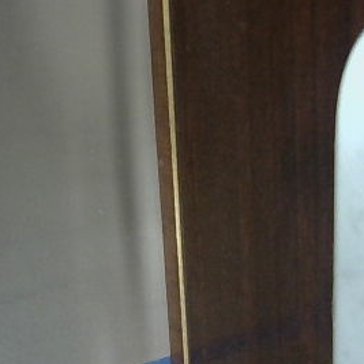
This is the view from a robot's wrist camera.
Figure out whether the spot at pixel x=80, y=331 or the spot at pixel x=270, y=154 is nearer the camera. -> The closer one is the spot at pixel x=270, y=154.
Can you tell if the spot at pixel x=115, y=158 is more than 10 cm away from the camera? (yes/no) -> Yes.
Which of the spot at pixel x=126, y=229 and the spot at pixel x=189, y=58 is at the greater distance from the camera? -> The spot at pixel x=126, y=229 is the farther one.
